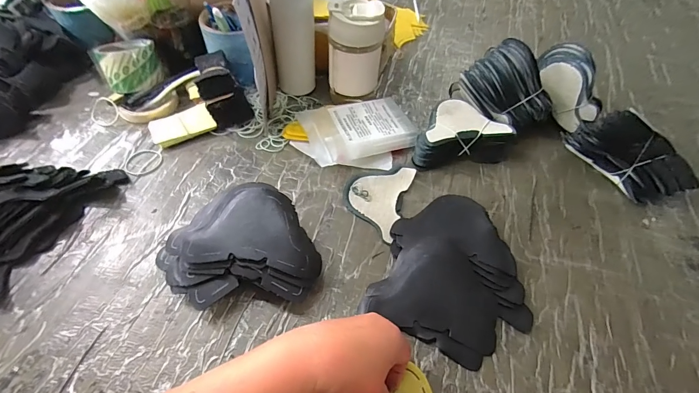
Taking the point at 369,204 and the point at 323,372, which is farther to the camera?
the point at 369,204

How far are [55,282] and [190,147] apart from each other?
9.18 inches

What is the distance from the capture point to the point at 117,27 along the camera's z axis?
0.562 m

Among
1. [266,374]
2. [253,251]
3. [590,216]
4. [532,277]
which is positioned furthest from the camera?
[590,216]

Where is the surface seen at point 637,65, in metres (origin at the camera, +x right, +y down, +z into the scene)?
(0.564, -0.257, 0.675)

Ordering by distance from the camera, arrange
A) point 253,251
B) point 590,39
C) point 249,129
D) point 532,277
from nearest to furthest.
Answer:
point 253,251 < point 532,277 < point 249,129 < point 590,39

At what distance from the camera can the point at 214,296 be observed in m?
0.359

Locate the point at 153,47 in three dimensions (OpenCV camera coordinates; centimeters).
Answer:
(-30.9, -23.5, 54.4)

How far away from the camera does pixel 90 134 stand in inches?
20.78

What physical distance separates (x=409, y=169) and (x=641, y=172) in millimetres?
308

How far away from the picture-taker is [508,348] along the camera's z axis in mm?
366

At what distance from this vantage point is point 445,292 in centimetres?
38.5

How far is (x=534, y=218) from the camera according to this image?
0.467m

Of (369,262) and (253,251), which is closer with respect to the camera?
(253,251)

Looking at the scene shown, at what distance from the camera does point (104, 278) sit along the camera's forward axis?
1.295 feet

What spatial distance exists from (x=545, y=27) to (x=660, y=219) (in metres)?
0.487

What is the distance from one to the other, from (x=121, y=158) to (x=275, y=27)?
0.972 feet

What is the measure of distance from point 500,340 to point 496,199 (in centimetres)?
19.5

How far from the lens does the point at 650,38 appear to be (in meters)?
0.722

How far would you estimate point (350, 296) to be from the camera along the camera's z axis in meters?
0.396

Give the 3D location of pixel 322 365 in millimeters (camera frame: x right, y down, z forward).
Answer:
(-20, 125, 255)

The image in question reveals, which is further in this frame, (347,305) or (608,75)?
(608,75)

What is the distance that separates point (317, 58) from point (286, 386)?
19.79 inches
